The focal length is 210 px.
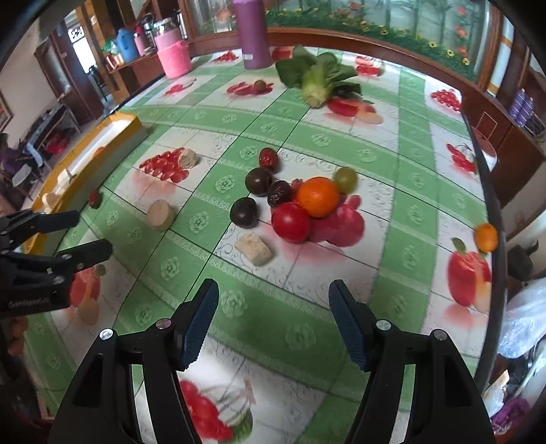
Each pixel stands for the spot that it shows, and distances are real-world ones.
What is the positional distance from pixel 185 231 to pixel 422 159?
0.293m

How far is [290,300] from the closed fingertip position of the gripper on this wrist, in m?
0.033

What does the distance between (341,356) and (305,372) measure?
0.029 m

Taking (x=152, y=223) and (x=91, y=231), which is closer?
(x=152, y=223)

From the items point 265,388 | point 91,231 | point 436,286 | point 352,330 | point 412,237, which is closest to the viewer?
point 352,330

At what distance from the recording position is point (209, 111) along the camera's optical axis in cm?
28.6

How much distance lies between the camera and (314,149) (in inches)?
8.80

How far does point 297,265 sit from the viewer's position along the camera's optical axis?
6.49 inches

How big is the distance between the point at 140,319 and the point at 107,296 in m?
0.055

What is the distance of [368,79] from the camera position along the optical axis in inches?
12.42

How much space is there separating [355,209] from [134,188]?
0.849 ft

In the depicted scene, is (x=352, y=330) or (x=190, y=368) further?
(x=190, y=368)

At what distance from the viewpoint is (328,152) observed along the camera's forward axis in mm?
220

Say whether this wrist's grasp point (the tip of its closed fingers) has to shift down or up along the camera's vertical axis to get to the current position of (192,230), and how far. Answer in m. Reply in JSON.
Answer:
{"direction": "up", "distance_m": 0.034}

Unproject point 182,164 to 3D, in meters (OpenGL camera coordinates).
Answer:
(-0.103, 0.074, -0.219)

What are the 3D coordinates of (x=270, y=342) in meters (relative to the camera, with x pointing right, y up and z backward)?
(-0.001, -0.084, -0.138)

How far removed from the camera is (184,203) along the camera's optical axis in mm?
204

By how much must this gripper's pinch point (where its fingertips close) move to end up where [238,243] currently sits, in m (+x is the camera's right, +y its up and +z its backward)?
(-0.026, 0.025, -0.028)

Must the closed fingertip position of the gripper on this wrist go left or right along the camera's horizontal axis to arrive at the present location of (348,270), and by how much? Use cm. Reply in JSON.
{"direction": "right", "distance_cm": 6.1}

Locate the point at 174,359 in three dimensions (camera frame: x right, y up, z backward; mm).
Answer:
(-36, -48, -60)

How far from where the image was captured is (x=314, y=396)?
0.114 metres

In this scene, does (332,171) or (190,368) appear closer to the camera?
(190,368)

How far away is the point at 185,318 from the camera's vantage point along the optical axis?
0.078 metres

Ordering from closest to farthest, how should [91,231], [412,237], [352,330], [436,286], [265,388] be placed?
[352,330], [265,388], [436,286], [412,237], [91,231]

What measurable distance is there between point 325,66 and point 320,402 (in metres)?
0.394

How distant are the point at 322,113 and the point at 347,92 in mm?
99

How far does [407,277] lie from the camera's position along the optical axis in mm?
149
